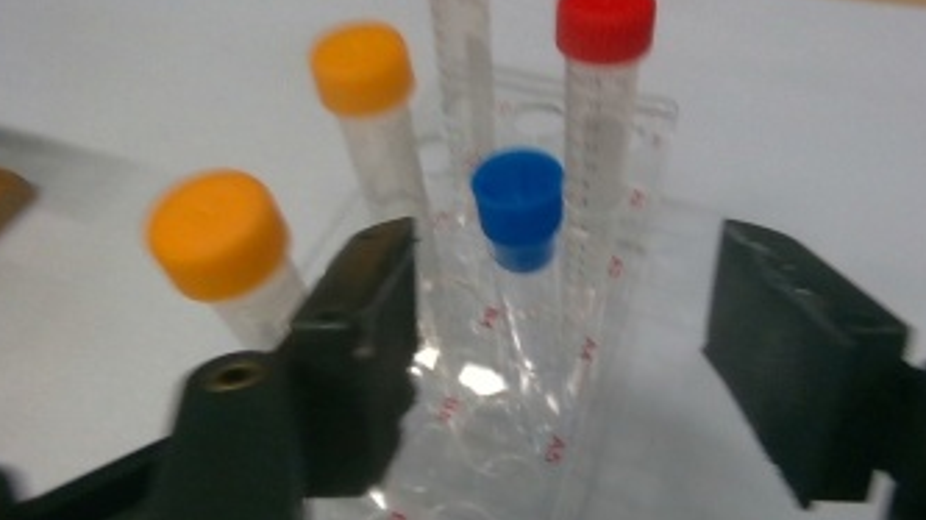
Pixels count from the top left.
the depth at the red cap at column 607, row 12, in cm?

Approx. 12.1 centimetres.

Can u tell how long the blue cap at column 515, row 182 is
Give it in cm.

Approx. 2.2 centimetres.

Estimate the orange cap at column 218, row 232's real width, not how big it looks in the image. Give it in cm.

Approx. 1.9 centimetres.

